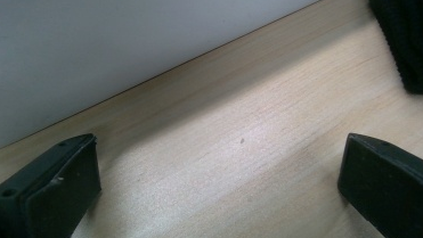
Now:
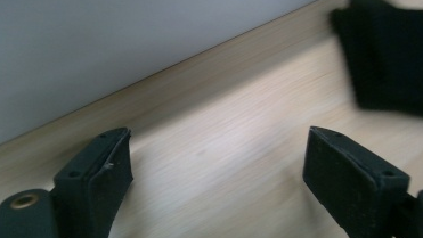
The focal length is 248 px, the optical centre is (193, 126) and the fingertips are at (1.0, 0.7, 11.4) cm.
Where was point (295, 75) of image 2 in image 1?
[339, 60]
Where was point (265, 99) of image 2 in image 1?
[305, 86]
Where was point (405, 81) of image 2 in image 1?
out of view
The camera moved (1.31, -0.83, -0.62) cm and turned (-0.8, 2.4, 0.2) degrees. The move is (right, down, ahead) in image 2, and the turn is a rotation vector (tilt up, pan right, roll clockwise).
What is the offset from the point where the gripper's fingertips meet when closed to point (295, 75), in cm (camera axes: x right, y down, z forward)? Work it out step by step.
Same point in image 1: (339, 60)
Lens distortion: small
Corrected for the turn = (339, 60) rotated by (0.8, -2.4, -0.2) degrees = (326, 57)
Disparity in x = 326 - 295 = 31 px
Pixels from centre = 326 - 193 = 133 px
Depth = (focal length * move right - pixels from centre * move ahead) / disparity = (248 * 1.31 - 133 * (-0.62)) / 31 = (324.88 - (-82.46)) / 31 = 407.34 / 31 = 13.1 cm
Right of the camera = (x - centre x) * depth / focal length = (295 - 193) * 13.1 / 248 = 5.4 cm
Down from the camera = (y - centre y) * depth / focal length = (75 - 126) * 13.1 / 248 = -2.7 cm
From the fingertips = (right, down, depth) - fingertips = (5.4, -2.7, 13.1) - (1.0, 0.7, 11.4) = (4.4, -3.4, 1.7) cm
If I closed now, would that point be between the fingertips? no
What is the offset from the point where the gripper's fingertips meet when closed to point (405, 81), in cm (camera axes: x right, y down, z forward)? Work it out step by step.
Same point in image 1: out of view, so can't triangulate
Estimated depth: about 13.1 cm
Right of the camera = (x - centre x) * depth / focal length = (405 - 193) * 13.1 / 248 = 11.2 cm
Down from the camera = (y - centre y) * depth / focal length = (81 - 126) * 13.1 / 248 = -2.4 cm
From the fingertips = (right, down, depth) - fingertips = (11.2, -2.4, 13.1) - (1.0, 0.7, 11.4) = (10.2, -3.1, 1.7) cm
If I closed now, would that point be between the fingertips? no
